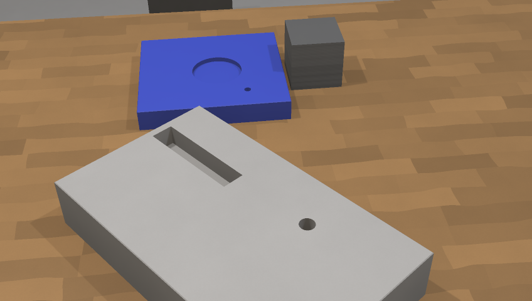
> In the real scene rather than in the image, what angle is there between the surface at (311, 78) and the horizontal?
90°.
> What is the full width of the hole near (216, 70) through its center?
3.9 centimetres.
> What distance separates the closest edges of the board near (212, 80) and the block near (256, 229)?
2.3 centimetres.
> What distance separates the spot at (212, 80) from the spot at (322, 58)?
8.7 centimetres.
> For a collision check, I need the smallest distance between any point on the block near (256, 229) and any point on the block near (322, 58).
9.5 centimetres.
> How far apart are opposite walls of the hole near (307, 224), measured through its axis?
1.0 centimetres.
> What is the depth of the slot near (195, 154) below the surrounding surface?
1.4 centimetres.
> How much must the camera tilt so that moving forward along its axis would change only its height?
51°.
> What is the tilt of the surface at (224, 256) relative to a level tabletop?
0°.
